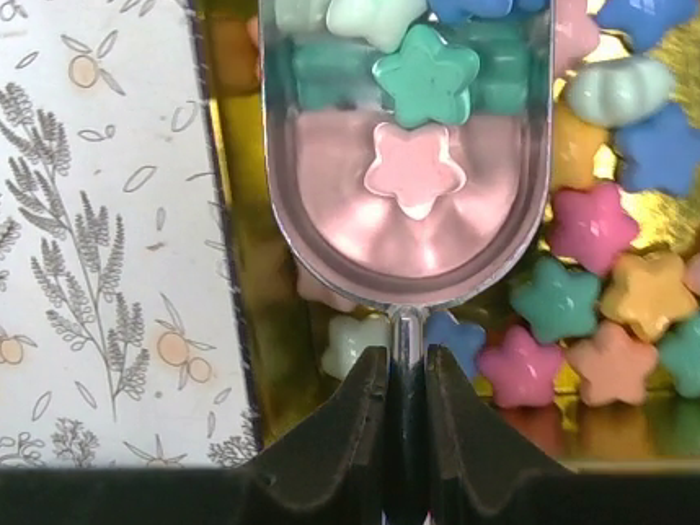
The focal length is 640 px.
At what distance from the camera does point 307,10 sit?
135mm

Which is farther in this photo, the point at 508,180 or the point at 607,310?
the point at 607,310

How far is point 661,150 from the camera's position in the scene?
0.481 feet

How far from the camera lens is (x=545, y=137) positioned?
0.125 m

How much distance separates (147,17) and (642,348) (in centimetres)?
16.7

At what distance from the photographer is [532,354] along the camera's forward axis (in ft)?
0.558

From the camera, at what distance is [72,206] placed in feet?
0.695

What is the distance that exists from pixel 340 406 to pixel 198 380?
123 millimetres

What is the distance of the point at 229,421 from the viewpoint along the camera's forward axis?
8.52 inches

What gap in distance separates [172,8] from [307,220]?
0.094 metres

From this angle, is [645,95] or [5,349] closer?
[645,95]

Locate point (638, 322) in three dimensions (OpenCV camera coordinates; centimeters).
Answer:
(7.4, 1.5, 15.8)

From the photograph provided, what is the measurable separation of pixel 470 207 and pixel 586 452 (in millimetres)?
78

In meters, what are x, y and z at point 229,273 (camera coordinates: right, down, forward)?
(-0.037, 0.003, 0.205)

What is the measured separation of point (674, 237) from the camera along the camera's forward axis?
161 mm

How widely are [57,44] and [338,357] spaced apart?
12.5cm

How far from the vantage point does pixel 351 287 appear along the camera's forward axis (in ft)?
0.430

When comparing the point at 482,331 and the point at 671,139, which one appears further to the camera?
the point at 482,331

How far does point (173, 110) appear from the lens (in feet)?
0.645

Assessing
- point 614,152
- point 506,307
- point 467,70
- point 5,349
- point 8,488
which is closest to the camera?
point 8,488

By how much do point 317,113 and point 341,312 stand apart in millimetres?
69

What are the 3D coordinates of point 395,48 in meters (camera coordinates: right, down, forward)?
(0.010, -0.045, 0.134)

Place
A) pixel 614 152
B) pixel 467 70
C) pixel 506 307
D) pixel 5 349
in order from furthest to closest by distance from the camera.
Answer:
pixel 5 349, pixel 506 307, pixel 614 152, pixel 467 70
